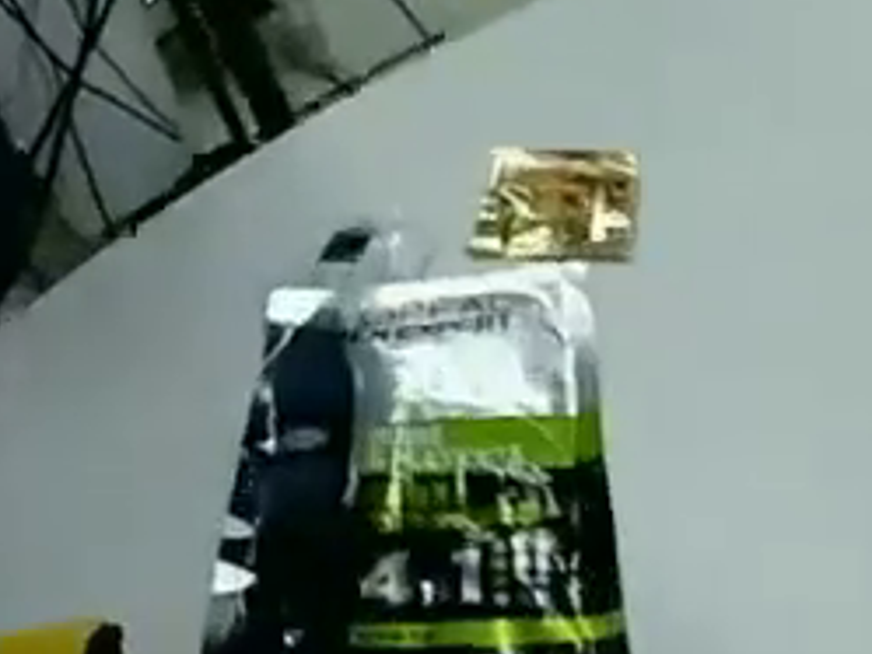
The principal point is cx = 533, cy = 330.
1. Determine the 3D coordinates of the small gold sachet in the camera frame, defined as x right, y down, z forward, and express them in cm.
(0.8, -4.3, 29.2)
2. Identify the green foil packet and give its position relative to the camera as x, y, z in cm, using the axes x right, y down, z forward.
(-3.1, 5.8, 20.3)
